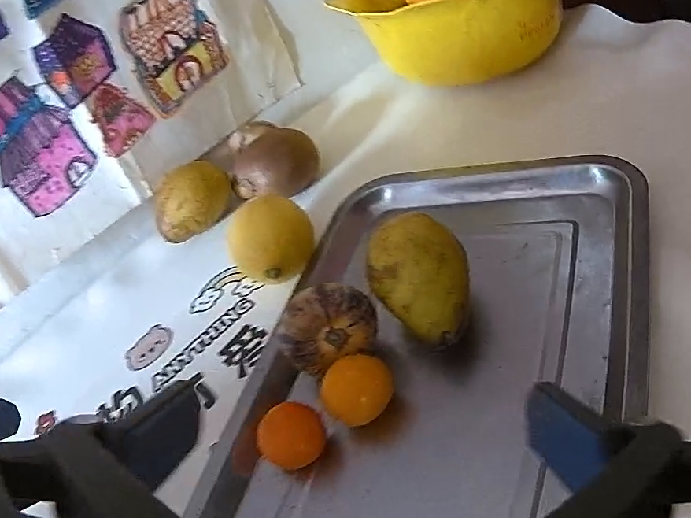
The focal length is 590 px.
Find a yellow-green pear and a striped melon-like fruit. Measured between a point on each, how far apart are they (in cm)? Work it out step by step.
Yellow-green pear: at (419, 278), depth ≈ 28.2 cm
Striped melon-like fruit: at (330, 329), depth ≈ 28.8 cm
Gap across the image ≈ 5.0 cm
Depth gap = 28.8 − 28.2 = 0.6 cm
Total distance = √(gap across the image² + depth gap²) = √(5.0² + 0.6²) = 5.0 cm
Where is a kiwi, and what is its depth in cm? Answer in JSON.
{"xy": [277, 161], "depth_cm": 43.2}
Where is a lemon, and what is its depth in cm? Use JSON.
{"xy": [271, 236], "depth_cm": 35.6}
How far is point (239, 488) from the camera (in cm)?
27.6
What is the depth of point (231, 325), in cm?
37.4
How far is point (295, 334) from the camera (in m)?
0.289
